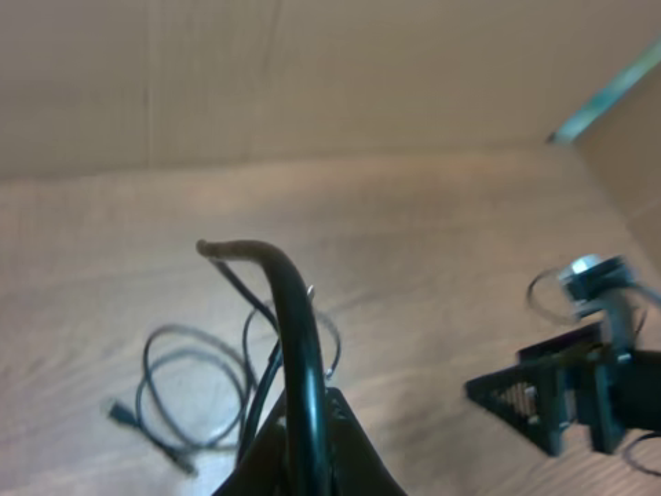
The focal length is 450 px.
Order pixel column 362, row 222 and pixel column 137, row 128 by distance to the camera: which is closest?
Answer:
Pixel column 137, row 128
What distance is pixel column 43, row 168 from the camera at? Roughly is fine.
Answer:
59 centimeters
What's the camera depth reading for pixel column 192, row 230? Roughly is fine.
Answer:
62 centimeters
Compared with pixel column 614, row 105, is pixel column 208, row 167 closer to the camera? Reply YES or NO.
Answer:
YES
